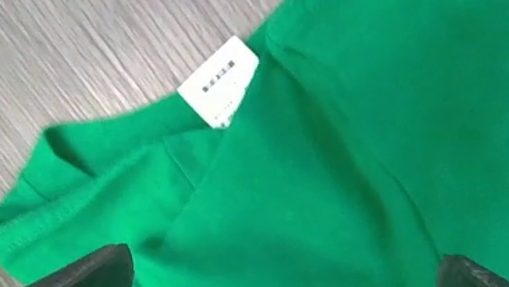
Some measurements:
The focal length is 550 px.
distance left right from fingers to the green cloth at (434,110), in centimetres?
5.1 cm right
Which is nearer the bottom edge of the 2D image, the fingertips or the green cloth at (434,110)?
the fingertips
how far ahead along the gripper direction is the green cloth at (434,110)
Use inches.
2.3 in
